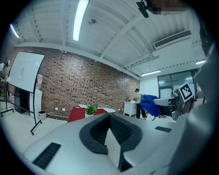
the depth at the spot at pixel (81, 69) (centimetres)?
186cm
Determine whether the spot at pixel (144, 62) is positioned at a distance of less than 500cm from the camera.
Yes
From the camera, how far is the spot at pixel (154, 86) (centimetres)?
334cm
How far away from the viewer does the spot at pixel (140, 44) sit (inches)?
61in
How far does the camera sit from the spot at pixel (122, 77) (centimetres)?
304cm
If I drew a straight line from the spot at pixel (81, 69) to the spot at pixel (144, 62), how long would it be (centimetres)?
309cm
